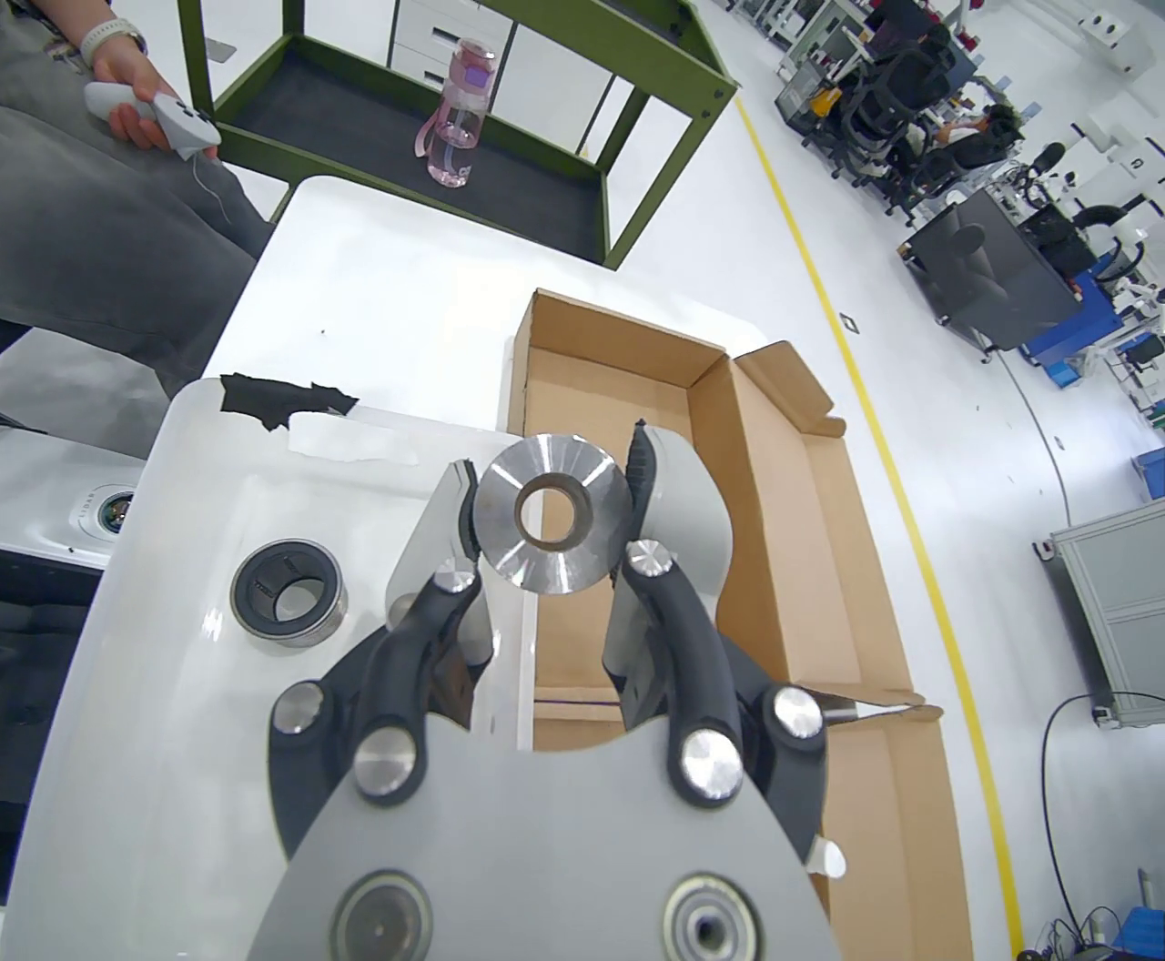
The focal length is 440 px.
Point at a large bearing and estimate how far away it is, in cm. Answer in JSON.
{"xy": [288, 595], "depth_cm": 28.0}
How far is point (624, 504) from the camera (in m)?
0.119
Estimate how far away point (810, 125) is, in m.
3.566
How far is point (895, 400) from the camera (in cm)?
208.6
